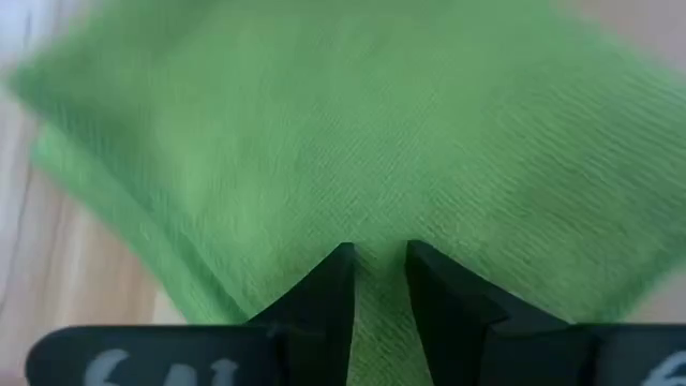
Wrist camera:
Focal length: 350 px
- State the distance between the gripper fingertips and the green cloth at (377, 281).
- 0.3 inches.
